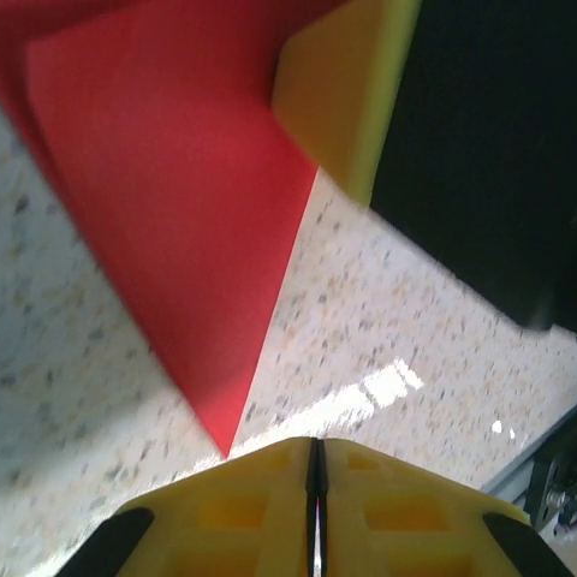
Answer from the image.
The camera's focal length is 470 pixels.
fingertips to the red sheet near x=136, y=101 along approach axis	22 mm
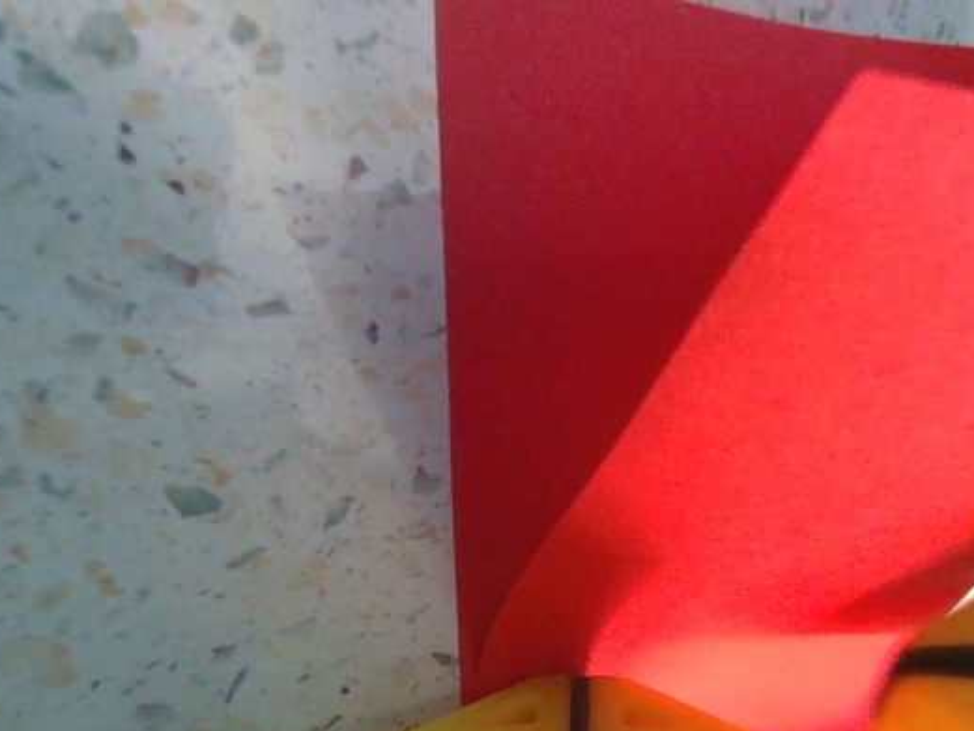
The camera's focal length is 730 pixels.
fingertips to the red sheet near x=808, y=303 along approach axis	18 mm
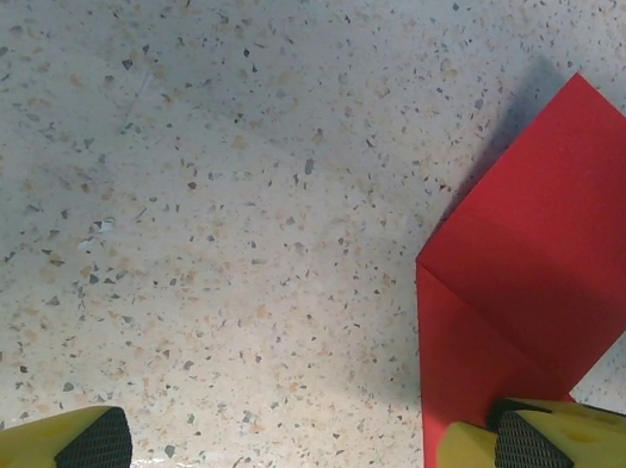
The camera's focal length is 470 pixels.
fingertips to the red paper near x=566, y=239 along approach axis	117 mm
